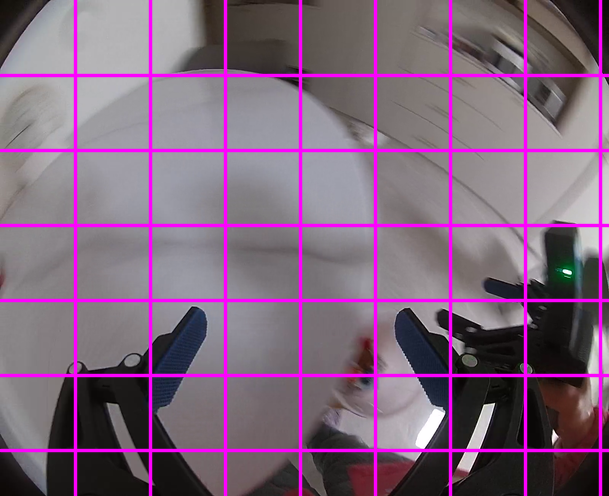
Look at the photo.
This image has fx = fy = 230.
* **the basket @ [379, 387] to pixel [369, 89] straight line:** 1.896 metres
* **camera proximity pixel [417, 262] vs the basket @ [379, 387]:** the basket @ [379, 387]
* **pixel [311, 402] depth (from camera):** 0.212 metres
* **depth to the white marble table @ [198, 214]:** 0.312 metres
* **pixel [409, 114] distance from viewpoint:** 1.426 metres
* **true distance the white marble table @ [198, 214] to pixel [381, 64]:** 1.754 metres
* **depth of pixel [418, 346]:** 0.084 metres
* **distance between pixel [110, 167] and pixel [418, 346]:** 0.573 metres
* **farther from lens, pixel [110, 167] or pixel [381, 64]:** pixel [381, 64]
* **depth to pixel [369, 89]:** 1.470 metres
